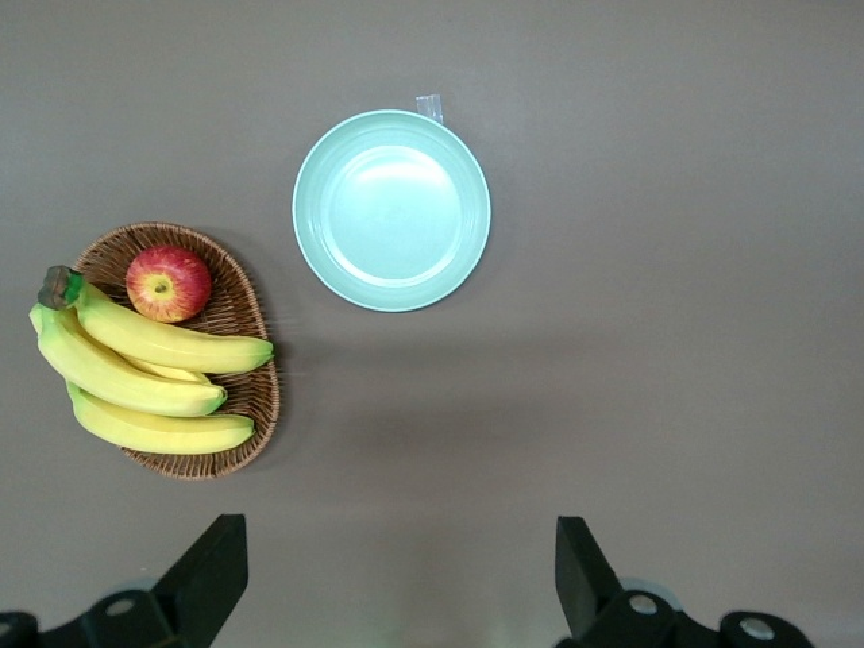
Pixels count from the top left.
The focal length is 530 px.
(1) If a lid made to fit the apple were put over the plate at (392, 192), would it be too small?
Solution: Yes
(2) Which would be easier to squeeze onto a nearly full shelf, the apple or the plate at (392, 192)?
Solution: The apple
(3) Would pulling the apple to the right bring it closer to the centre of the photo?
Solution: Yes
